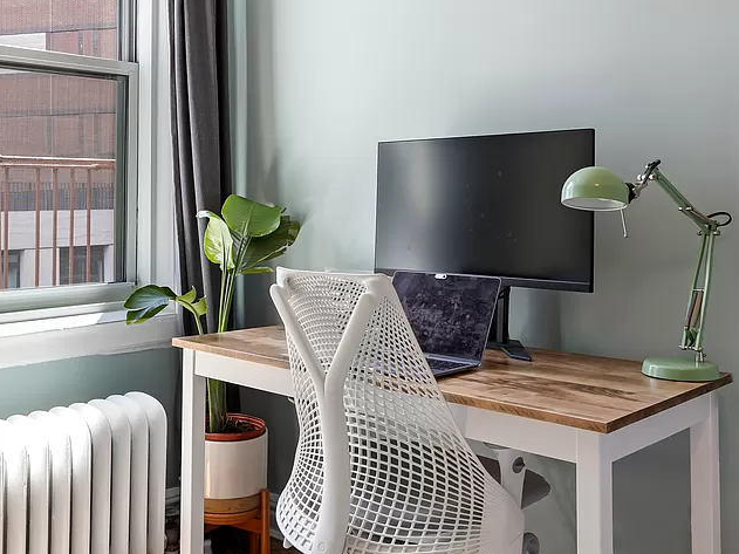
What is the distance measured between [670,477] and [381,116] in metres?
1.25

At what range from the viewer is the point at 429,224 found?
2.28 m

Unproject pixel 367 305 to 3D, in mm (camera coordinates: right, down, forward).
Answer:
(-7, 50, 1563)

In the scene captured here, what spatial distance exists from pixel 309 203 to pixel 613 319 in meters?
1.08

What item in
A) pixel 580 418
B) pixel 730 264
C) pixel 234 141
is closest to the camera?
pixel 580 418

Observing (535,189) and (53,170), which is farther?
(53,170)

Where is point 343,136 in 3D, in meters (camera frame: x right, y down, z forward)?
(-0.08, -0.45, 2.68)

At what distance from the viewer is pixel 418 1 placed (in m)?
2.45

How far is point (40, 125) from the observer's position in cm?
260

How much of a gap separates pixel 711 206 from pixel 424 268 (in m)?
0.71

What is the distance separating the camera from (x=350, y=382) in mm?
1626

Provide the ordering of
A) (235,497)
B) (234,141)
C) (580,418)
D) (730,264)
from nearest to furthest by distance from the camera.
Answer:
(580,418), (730,264), (235,497), (234,141)

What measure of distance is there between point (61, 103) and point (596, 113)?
5.40 feet

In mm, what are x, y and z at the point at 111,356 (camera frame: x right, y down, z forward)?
(-831, 256, 2687)

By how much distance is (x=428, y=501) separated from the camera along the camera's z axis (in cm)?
169

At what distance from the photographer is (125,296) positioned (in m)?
2.86

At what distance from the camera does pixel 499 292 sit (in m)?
2.07

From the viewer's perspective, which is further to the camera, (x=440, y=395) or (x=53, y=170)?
(x=53, y=170)

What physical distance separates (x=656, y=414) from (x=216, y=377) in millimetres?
1066

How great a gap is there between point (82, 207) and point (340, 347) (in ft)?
4.92

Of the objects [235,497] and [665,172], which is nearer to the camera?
[665,172]

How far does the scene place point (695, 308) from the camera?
1875 mm

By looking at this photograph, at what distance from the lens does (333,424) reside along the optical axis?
164 centimetres
